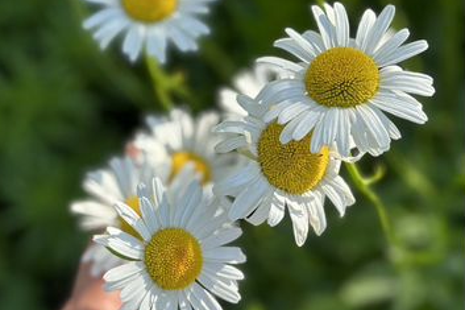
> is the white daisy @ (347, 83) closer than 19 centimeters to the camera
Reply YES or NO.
NO
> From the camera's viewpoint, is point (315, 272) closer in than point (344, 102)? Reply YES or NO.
NO
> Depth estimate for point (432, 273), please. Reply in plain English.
60.1 centimeters from the camera.
